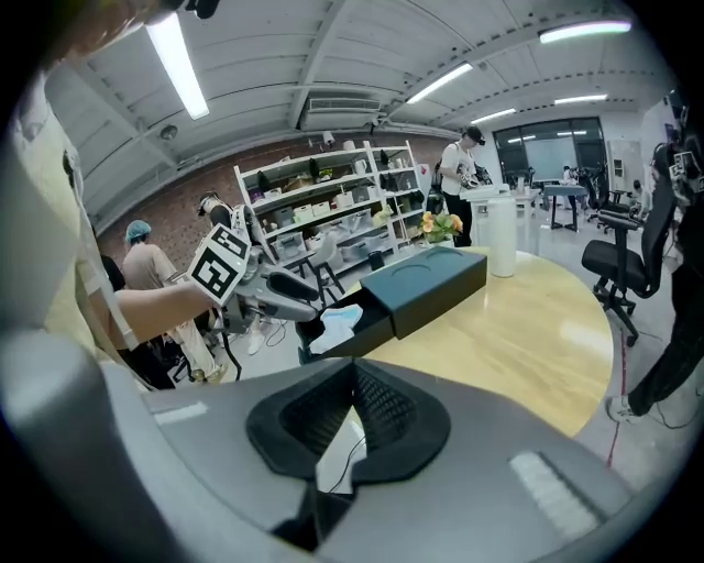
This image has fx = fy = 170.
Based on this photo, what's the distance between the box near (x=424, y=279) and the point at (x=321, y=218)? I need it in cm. around 220.1 centimeters
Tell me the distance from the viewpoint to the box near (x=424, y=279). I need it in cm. around 29.2 centimeters
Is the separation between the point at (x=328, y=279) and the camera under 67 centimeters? no
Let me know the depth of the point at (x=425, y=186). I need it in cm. around 299.0 centimeters
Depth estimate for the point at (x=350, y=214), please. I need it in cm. around 245.2 centimeters
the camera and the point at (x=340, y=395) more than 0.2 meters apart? no
